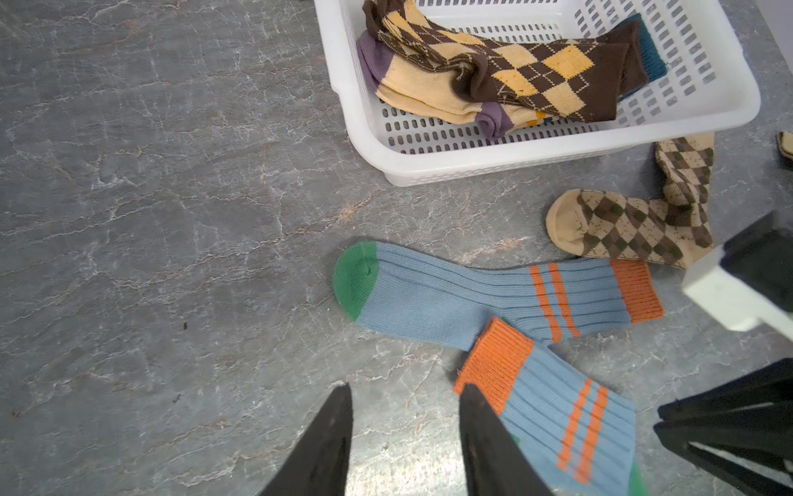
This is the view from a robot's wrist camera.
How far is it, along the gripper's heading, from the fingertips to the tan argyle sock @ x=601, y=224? Looks like 210mm.
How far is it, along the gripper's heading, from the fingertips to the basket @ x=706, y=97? Looks like 221mm.
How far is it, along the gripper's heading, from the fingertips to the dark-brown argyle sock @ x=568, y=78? Looks like 279mm.
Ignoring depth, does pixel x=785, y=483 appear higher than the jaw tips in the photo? No.
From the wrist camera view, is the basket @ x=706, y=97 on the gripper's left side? no
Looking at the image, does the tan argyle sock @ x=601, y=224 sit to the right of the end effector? yes
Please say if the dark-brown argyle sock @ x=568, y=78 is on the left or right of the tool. Right, no doubt.
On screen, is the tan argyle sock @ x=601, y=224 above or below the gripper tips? The tan argyle sock @ x=601, y=224 appears above the gripper tips in the image.
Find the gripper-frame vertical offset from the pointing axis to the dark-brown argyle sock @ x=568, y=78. Shift 102mm up.
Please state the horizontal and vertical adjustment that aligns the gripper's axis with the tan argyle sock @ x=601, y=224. Shift 214mm right and 27mm down.
